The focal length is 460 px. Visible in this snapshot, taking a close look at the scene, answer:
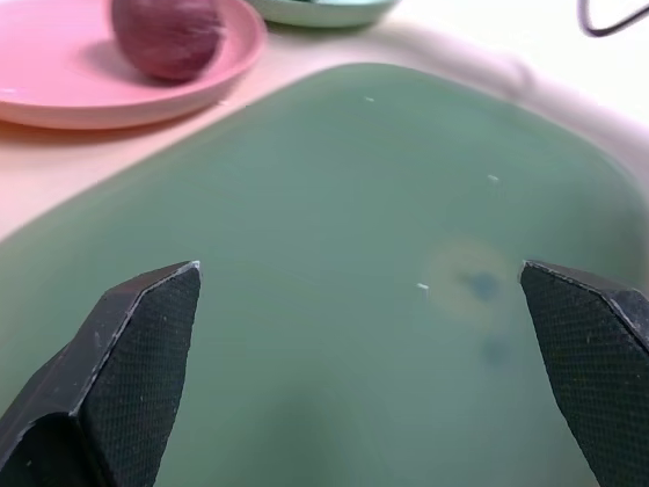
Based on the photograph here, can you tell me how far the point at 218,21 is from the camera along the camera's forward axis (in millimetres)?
261

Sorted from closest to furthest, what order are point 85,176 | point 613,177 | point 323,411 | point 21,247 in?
1. point 323,411
2. point 21,247
3. point 85,176
4. point 613,177

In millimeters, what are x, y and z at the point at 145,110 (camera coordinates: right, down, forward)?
(-91, -67, 228)

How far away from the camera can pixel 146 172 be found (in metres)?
0.21

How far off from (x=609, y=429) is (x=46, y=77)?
297 millimetres

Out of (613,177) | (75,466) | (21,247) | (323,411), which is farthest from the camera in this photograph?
(613,177)

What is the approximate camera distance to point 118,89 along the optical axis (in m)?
0.25

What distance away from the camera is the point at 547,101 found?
0.32m

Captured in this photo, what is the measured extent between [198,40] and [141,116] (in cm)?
6.3

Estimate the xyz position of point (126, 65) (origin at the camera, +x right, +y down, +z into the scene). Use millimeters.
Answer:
(-119, -107, 270)

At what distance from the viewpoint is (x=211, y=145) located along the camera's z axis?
0.765 feet

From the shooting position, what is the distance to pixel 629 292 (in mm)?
74

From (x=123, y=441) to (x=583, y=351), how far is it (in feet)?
0.24

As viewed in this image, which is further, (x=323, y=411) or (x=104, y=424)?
(x=323, y=411)

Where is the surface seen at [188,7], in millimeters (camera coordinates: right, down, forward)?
(-75, -131, 248)

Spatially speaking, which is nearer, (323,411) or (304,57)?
(323,411)

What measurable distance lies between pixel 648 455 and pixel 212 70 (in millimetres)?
278

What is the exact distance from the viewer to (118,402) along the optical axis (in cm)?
6.4

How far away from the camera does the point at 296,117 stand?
258 millimetres

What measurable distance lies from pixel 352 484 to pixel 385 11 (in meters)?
0.37

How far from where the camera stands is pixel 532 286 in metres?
0.10

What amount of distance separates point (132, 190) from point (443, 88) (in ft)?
0.70

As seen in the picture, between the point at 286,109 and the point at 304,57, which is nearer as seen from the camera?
the point at 286,109
